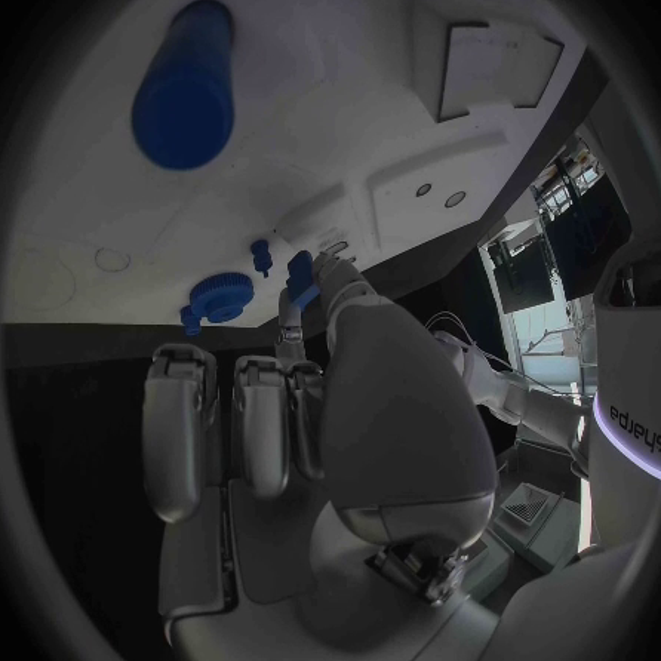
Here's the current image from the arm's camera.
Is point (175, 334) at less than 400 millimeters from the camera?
Yes
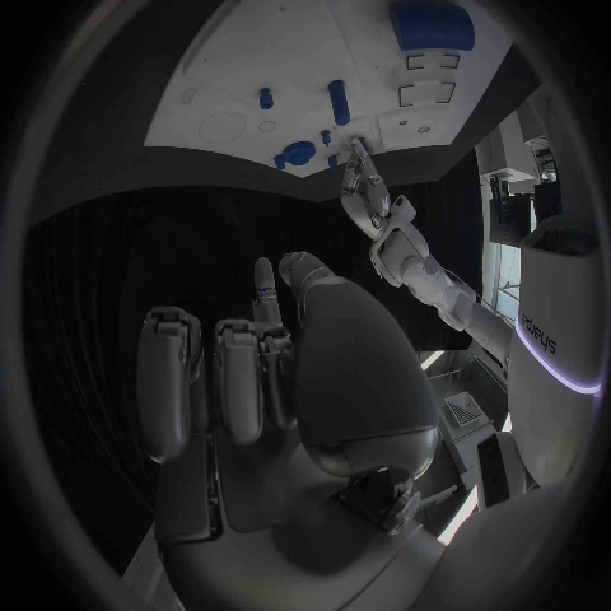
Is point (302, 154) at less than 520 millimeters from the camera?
Yes
